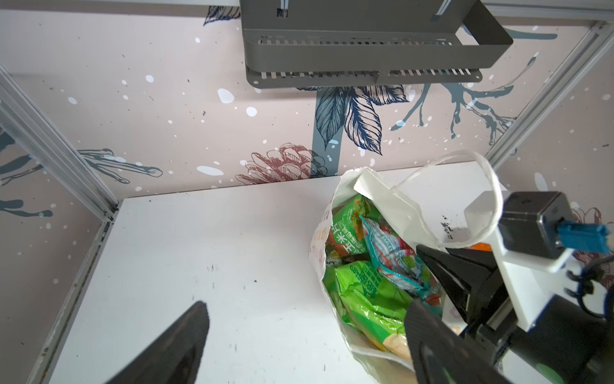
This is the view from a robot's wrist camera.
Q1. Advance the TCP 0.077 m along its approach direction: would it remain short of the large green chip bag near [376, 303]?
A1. Yes

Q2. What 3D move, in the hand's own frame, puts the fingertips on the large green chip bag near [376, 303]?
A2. Right: 0.090 m, down: 0.154 m and forward: 0.118 m

